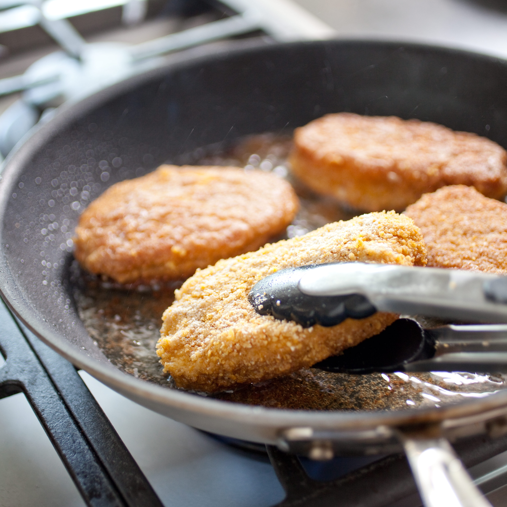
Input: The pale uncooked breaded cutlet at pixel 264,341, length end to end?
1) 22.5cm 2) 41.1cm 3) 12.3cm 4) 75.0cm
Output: 3) 12.3cm
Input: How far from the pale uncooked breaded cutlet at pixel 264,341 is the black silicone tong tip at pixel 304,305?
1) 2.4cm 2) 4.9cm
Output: 1) 2.4cm
